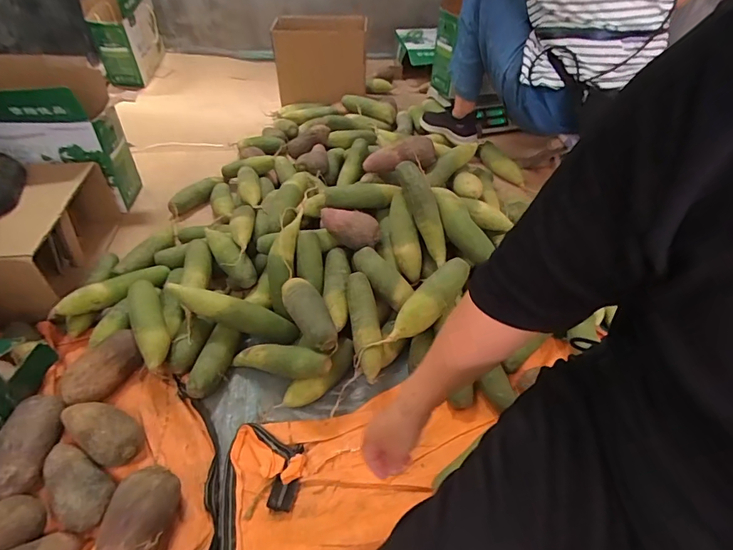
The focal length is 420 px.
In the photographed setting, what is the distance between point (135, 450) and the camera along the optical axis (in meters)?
0.654

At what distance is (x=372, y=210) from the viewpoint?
0.962 metres

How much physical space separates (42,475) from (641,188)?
825 millimetres

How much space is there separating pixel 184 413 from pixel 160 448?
0.202ft

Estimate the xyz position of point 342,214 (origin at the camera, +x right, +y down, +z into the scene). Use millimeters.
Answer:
(-51, -129, 898)

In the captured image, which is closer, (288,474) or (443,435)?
(288,474)

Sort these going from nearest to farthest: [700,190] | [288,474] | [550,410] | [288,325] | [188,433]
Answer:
[700,190]
[550,410]
[288,474]
[188,433]
[288,325]

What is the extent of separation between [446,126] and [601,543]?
1324mm

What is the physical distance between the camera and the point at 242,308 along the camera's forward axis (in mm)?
806

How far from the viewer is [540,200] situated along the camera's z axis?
0.315 metres

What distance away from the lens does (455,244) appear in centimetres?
87.3

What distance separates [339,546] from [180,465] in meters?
0.285

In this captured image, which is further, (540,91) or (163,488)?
(540,91)

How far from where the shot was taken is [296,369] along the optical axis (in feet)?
2.353

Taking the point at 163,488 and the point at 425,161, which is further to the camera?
the point at 425,161

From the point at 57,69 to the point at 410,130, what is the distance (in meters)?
1.083

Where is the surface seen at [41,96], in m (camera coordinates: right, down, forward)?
(-0.713, -0.390, 0.922)

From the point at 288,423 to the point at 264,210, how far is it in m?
0.511

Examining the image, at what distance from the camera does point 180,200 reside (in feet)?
3.803

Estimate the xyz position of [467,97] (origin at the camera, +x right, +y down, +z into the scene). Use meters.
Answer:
(0.315, -0.552, 1.308)

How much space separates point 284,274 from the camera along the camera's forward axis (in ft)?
2.805

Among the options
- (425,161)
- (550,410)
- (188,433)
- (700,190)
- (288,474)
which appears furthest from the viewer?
(425,161)

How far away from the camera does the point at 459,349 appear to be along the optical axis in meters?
0.428
